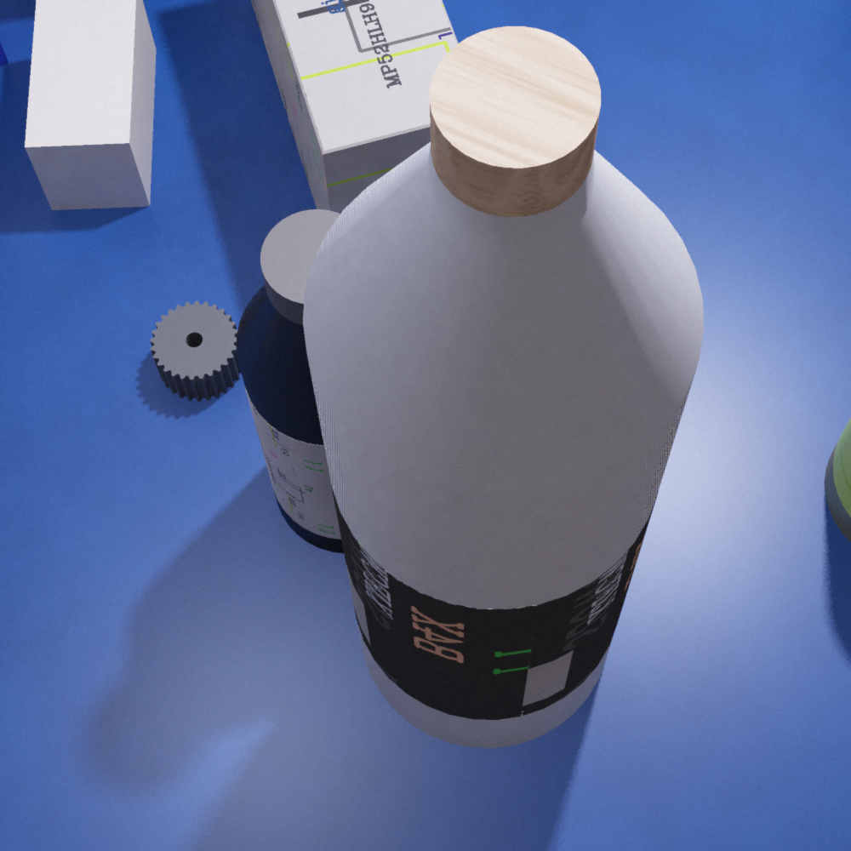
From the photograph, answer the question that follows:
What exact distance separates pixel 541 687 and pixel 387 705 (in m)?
0.09

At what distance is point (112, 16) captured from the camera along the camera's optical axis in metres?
0.62

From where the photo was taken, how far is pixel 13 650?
56.2cm

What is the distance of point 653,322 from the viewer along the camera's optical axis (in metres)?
0.33

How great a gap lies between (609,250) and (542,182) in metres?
0.03

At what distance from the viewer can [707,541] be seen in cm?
57.4

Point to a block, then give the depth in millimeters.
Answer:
(92, 103), 604 millimeters

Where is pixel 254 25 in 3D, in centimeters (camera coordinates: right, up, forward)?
(-7.2, 16.8, 67.2)

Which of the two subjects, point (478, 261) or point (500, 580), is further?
point (500, 580)

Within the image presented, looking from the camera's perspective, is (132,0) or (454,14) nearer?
(132,0)

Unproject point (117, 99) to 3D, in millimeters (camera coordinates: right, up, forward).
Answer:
(-117, 123, 604)

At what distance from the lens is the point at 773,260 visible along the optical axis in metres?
0.62

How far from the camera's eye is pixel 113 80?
1.994ft

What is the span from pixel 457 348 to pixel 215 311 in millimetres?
296

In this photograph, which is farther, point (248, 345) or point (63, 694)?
point (63, 694)

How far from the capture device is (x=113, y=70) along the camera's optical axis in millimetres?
610

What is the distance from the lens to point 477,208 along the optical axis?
11.34 inches

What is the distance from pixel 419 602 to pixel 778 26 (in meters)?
0.36
